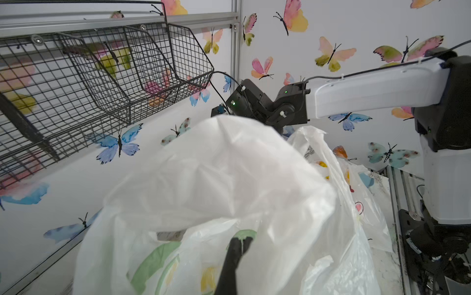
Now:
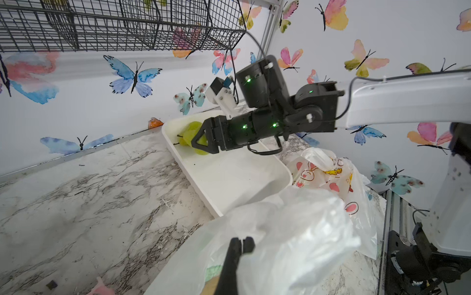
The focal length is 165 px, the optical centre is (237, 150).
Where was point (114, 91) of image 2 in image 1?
[102, 162]
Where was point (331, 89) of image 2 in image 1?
moved
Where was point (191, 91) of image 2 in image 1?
[176, 130]
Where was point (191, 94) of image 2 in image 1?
[177, 133]
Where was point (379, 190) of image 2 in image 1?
[379, 168]
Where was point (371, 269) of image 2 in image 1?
[390, 257]
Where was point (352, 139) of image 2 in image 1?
[341, 127]
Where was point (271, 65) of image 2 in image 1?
moved
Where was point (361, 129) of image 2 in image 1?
[347, 117]
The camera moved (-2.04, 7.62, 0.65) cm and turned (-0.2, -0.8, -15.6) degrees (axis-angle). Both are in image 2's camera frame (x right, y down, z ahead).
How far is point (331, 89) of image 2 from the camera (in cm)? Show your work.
In image 1: it moved, so can't triangulate
Estimated depth ≈ 24.3 cm
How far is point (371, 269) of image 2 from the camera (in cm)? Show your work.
In image 1: (390, 257)
Lens distortion: small, but non-square pixels can throw off triangulation
Estimated depth ≈ 41.7 cm
